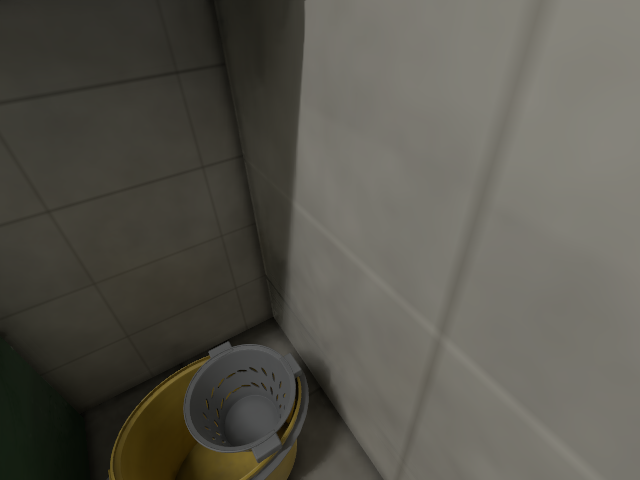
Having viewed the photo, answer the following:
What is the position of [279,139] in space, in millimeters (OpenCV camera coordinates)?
(-71, -177, 618)

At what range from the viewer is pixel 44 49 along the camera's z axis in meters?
0.55

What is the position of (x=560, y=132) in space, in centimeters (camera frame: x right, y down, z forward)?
(15.8, -7.1, 23.0)

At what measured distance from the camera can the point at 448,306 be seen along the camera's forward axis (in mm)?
392

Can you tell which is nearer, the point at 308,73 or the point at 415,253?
the point at 415,253

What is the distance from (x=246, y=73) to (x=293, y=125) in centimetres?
17.3

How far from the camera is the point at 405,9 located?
0.973 ft

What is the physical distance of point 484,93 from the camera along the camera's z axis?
10.41 inches

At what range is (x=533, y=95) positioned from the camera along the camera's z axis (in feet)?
0.77

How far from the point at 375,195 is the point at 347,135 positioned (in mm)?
83

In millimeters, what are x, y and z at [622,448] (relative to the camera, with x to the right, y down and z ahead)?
(238, 164, 275)

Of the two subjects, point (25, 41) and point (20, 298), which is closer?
point (25, 41)

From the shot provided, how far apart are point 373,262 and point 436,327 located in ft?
0.40

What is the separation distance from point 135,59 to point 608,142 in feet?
2.30

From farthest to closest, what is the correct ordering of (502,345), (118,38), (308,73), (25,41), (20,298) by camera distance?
(20,298), (118,38), (25,41), (308,73), (502,345)

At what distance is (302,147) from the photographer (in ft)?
1.81

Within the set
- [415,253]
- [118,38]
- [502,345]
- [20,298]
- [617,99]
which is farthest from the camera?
[20,298]

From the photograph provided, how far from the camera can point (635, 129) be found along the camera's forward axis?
0.20 metres

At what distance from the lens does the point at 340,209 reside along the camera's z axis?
1.713 ft

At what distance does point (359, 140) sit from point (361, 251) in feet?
0.55

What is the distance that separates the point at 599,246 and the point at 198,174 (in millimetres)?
746

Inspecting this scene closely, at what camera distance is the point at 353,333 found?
0.66 metres

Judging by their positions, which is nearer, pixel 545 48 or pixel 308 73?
pixel 545 48
